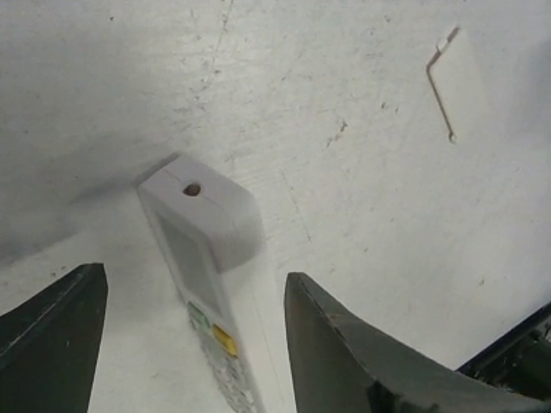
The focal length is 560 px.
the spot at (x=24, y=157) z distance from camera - 14 centimeters.
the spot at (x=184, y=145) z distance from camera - 17 centimeters.
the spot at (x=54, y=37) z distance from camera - 13 centimeters.
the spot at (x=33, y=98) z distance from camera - 13 centimeters.
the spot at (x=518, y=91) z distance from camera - 32 centimeters.
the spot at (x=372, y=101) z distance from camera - 23 centimeters.
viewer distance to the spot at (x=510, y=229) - 42 centimeters.
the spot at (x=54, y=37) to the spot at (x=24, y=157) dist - 3 centimeters.
